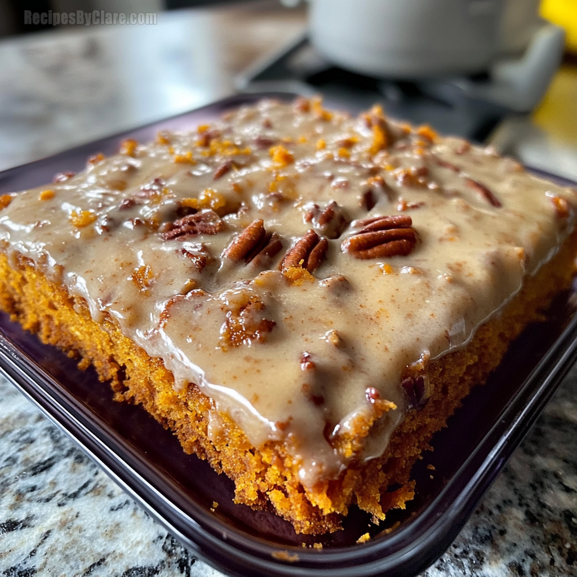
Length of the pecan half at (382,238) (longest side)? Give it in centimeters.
3 cm
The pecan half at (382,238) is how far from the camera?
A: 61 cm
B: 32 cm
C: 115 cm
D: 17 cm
B
